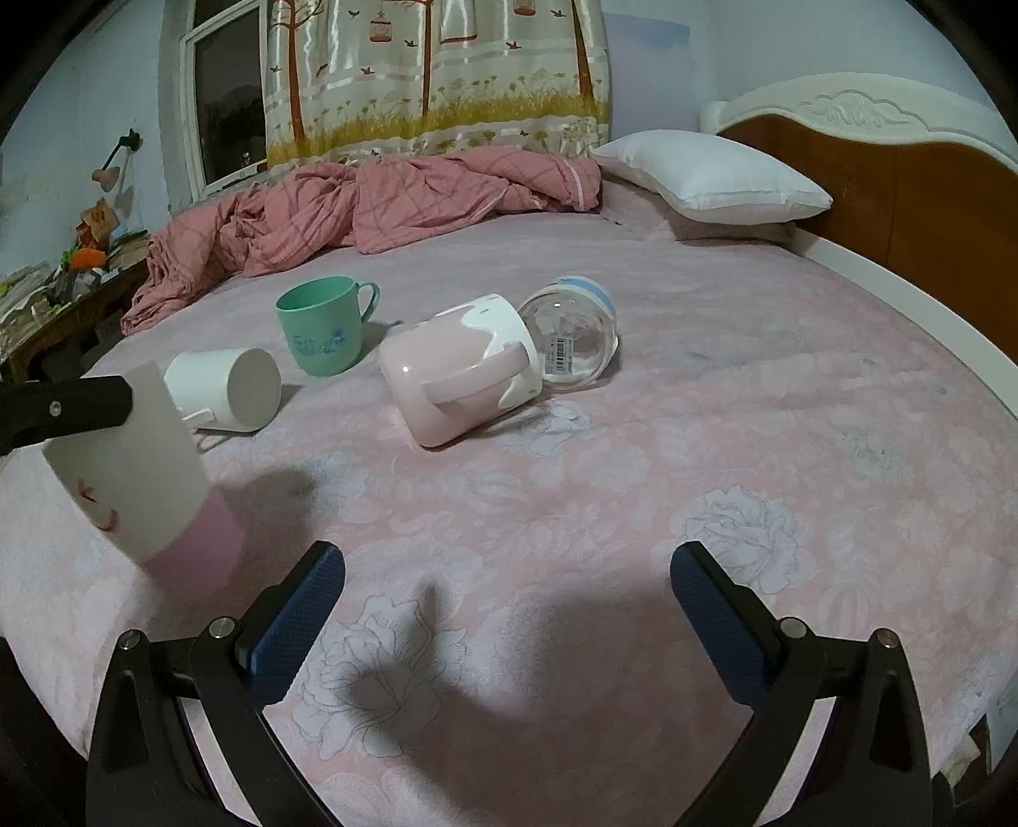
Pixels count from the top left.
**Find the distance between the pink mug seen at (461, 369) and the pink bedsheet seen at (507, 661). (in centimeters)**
It comes to 16.3 cm.

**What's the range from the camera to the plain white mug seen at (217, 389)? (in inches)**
Close to 10.1 in.

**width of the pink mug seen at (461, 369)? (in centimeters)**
Something like 9.2 cm.

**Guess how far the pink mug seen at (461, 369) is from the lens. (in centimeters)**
Around 23.3 cm.

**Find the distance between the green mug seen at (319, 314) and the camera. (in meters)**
The green mug seen at (319, 314) sits about 0.338 m away.

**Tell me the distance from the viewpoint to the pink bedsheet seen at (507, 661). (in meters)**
Looks like 0.137 m.

